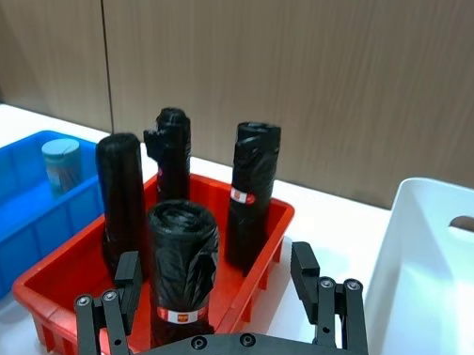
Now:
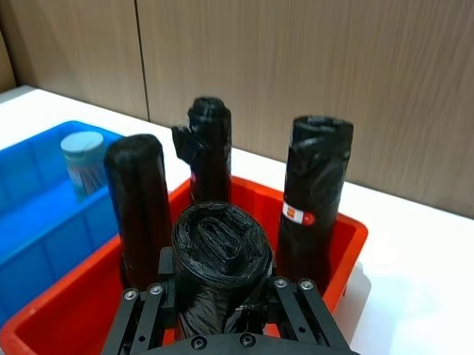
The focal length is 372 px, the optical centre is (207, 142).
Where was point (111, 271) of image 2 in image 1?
[95, 246]
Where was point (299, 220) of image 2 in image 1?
[243, 200]
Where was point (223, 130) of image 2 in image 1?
[184, 133]
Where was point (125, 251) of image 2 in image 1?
[109, 226]
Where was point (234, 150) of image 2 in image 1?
[191, 154]
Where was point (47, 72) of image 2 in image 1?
[14, 88]
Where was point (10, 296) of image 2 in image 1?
[7, 270]
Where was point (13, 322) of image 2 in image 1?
[22, 278]
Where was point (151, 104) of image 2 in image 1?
[116, 119]
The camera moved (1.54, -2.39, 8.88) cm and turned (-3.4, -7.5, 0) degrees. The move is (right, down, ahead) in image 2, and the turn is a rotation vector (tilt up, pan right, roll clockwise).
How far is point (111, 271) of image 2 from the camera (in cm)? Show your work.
Same point in image 1: (95, 246)
Lens distortion: small
With the camera's turn undone = (95, 246) rotated by (3.4, 7.5, 0) degrees = (148, 220)
Shift in y = 220 - 271 = -51 px
Pixels from centre = 220 - 142 = 78 px
Depth = (focal length · move down - pixels from centre · move ahead) / shift = (372 · (-2.39) - 78 · 8.88) / (-51) = (-889.08 - 692.64) / (-51) = -1581.72 / (-51) = 31.0 cm
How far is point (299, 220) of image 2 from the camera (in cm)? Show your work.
Same point in image 1: (243, 200)
Lens distortion: small
With the camera's turn undone = (243, 200) rotated by (3.4, 7.5, 0) degrees = (293, 179)
Shift in y = 179 - 220 = -41 px
Pixels from centre = 179 - 142 = 37 px
Depth = (focal length · move down - pixels from centre · move ahead) / shift = (372 · (-2.39) - 37 · 8.88) / (-41) = (-889.08 - 328.56) / (-41) = -1217.64 / (-41) = 29.7 cm
